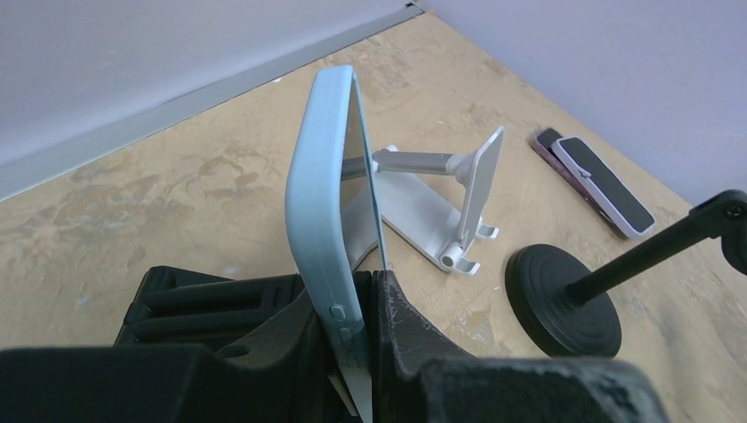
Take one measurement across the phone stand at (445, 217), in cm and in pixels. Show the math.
True size ≈ 8.8 cm
Opposite edges: (439, 153), (450, 271)
Apparent size = √((450 - 439)² + (271 - 153)²) = 119 px
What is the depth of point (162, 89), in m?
0.289
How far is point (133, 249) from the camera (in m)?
0.209
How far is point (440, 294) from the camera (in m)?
0.282
